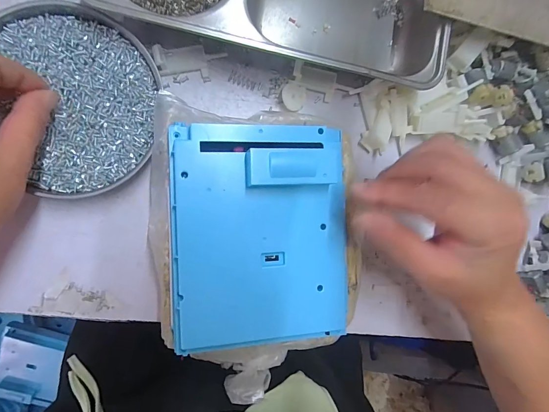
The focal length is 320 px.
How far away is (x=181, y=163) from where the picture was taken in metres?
0.212

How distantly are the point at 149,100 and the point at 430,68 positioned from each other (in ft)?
0.747

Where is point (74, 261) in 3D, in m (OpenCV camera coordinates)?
(-0.162, 0.045, 0.254)

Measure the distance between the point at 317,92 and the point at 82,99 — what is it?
19.1 centimetres

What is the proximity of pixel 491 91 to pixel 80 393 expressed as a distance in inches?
19.32

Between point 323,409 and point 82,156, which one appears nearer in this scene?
point 82,156

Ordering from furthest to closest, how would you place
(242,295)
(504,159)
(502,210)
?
1. (504,159)
2. (242,295)
3. (502,210)

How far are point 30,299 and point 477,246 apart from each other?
1.042 ft

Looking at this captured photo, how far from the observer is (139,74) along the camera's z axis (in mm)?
241

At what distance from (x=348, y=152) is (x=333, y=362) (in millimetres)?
248

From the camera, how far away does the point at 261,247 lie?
0.738 feet

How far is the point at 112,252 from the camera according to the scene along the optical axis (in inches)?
10.35

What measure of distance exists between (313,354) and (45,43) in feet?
1.234

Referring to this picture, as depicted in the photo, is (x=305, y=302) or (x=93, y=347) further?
(x=93, y=347)

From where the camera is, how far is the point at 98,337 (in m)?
0.357

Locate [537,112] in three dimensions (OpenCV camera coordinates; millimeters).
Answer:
(244, -87, 313)

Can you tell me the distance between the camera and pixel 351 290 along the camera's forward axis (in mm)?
261

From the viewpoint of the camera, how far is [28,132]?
0.198m

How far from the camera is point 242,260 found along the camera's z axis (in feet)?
0.730

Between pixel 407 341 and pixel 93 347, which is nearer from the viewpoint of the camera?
pixel 93 347

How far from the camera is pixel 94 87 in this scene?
239 millimetres

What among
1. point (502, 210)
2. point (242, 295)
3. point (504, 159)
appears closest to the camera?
point (502, 210)

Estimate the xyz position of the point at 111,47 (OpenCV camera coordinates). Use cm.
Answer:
(-12.2, -11.8, 23.6)
